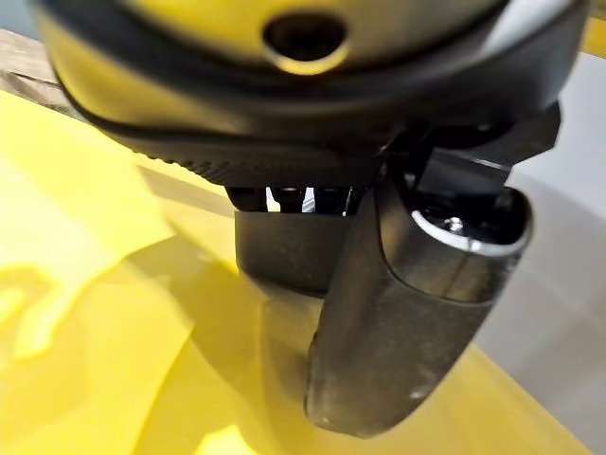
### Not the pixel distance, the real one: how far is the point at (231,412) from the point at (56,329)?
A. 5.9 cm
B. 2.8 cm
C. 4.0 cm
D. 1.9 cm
A

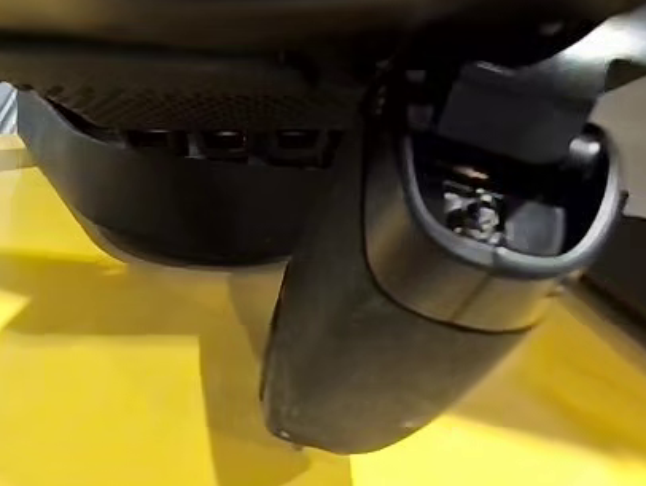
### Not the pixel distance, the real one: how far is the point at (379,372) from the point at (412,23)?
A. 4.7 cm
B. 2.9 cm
A

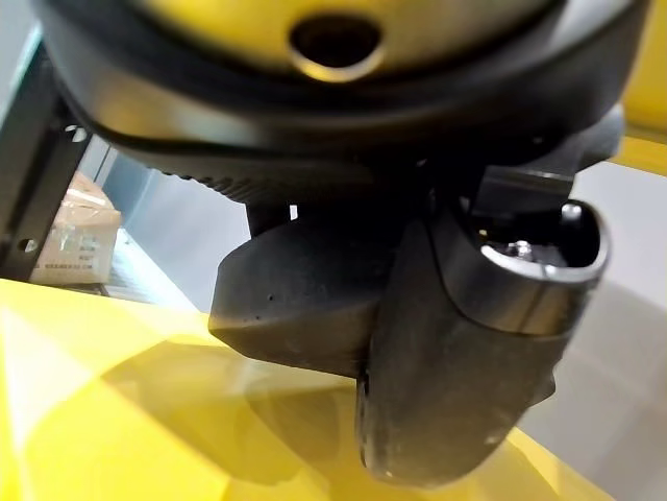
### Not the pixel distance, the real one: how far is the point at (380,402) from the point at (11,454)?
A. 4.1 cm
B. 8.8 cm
B

